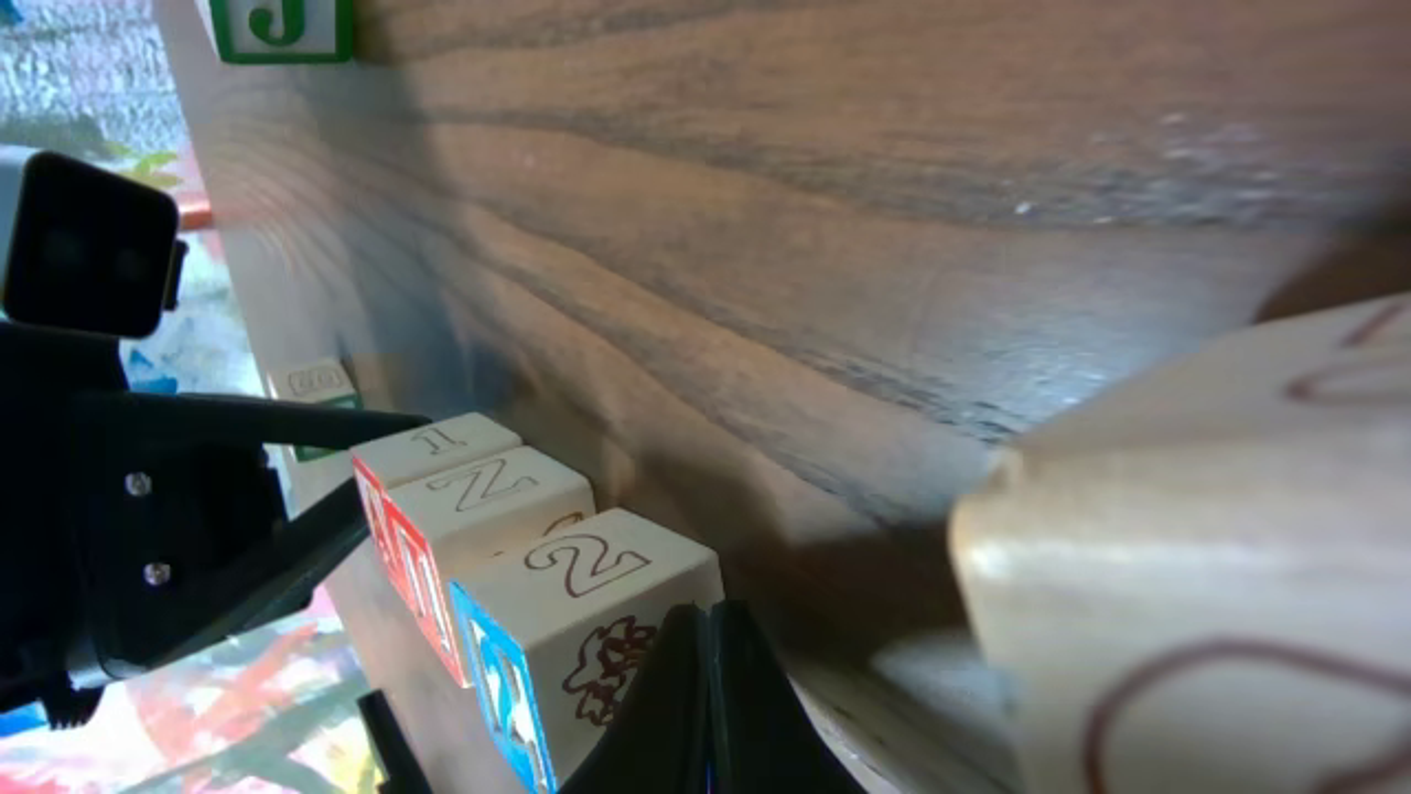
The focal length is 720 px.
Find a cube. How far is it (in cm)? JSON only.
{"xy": [488, 506], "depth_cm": 12.2}
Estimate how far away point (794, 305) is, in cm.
7.4
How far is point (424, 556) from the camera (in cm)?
11.8
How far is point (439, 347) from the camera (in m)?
0.181
